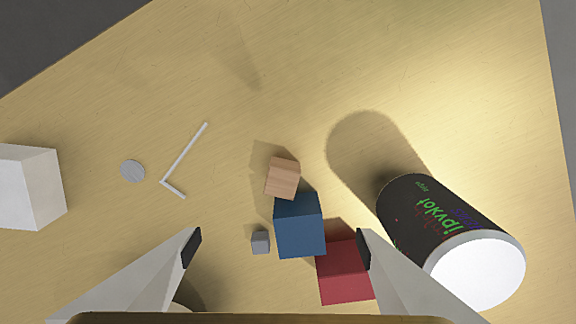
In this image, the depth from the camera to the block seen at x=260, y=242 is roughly 282 mm.
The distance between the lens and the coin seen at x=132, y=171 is 272 mm.
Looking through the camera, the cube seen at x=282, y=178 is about 244 mm away.
